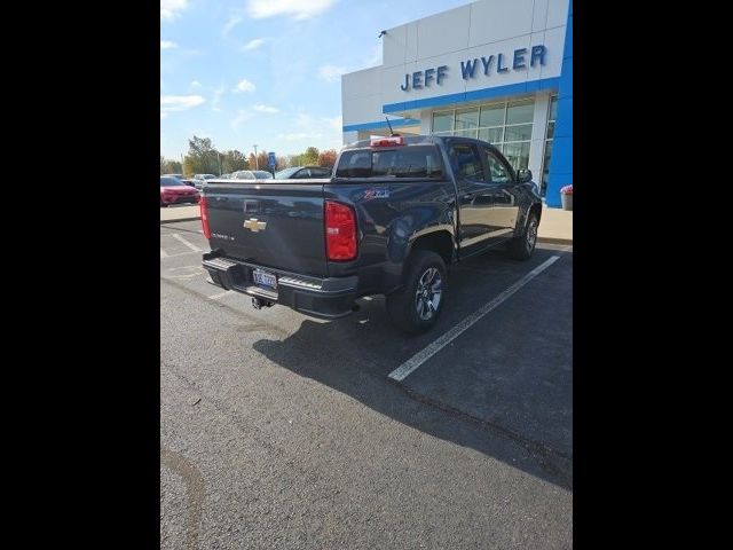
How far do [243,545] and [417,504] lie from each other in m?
0.86

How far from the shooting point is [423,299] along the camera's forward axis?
157 inches

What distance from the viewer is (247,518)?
6.49 ft

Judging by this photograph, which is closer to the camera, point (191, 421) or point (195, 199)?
point (191, 421)

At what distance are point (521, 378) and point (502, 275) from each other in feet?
10.1

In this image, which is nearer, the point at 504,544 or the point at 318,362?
the point at 504,544

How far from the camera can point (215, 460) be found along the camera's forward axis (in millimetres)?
2387

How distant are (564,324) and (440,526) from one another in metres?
3.08

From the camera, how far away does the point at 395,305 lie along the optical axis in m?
3.76

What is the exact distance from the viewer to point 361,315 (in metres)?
4.60

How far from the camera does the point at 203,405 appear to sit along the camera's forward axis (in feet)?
9.67

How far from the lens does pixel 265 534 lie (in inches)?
74.4

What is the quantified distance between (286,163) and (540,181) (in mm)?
59423

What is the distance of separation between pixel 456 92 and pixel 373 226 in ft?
55.9

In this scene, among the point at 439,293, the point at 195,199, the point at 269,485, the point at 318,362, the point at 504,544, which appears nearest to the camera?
the point at 504,544

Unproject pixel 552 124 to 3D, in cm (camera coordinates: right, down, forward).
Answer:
(758, -614, 1602)

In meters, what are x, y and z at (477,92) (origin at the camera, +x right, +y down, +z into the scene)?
(4.78, -7.89, 16.98)

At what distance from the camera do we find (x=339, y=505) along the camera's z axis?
2033 mm

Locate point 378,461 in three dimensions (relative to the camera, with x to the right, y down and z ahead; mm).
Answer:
(72, 1107, 2338)

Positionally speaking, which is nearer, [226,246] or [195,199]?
[226,246]

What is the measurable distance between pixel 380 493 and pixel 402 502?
13 centimetres

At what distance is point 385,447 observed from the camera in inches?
96.5

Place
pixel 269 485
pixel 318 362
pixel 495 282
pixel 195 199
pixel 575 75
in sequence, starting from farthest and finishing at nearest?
pixel 195 199
pixel 495 282
pixel 318 362
pixel 269 485
pixel 575 75
